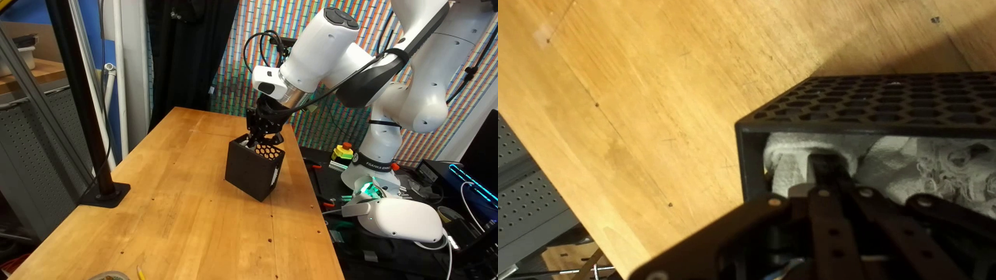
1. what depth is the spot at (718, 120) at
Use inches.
13.1in
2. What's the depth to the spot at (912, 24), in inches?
9.4in
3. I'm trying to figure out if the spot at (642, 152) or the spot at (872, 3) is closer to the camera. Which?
the spot at (872, 3)
